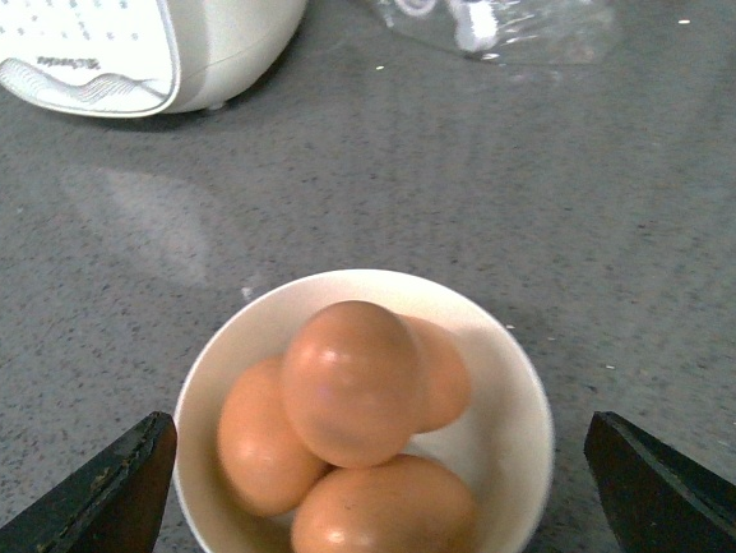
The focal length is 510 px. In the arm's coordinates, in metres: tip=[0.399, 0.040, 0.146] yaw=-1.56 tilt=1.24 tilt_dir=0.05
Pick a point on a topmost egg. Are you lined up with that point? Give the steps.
Topmost egg: pixel (351, 382)
Spot straight below the gripper: (377, 520)
Error right in the image ≈ -0.005 m
Error up in the image ≈ 0.023 m
Image right, in the arm's axes = (cos(yaw), sin(yaw)) = (cos(-1.56), sin(-1.56)) = (0.011, -1.000)
Image up, in the arm's axes = (-sin(yaw), cos(yaw)) = (1.000, 0.011)
Move = error right × image right + error up × image up = -0.005 × (0.011, -1.000) + 0.023 × (1.000, 0.011) = (0.023, 0.005) m
Goal = tip + move = (0.399, 0.040) + (0.023, 0.005) = (0.422, 0.045) m
Distance to move = √(0.023² + 0.005²) = 0.024 m
Lined up (within 0.02 m)? 0.024 ≥ 0.02, so no
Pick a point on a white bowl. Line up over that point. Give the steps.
White bowl: pixel (531, 415)
Spot straight below the gripper: (377, 520)
Error right in the image ≈ 0.048 m
Error up in the image ≈ 0.030 m
Image right, in the arm's axes = (cos(yaw), sin(yaw)) = (cos(-1.56), sin(-1.56)) = (0.011, -1.000)
Image up, in the arm's axes = (-sin(yaw), cos(yaw)) = (1.000, 0.011)
Move = error right × image right + error up × image up = 0.048 × (0.011, -1.000) + 0.030 × (1.000, 0.011) = (0.031, -0.048) m
Goal = tip + move = (0.399, 0.040) + (0.031, -0.048) = (0.430, -0.008) m
Distance to move = √(0.031² + (-0.048)²) = 0.057 m
Already lined up (within 0.02 m)? 0.057 ≥ 0.02, so no
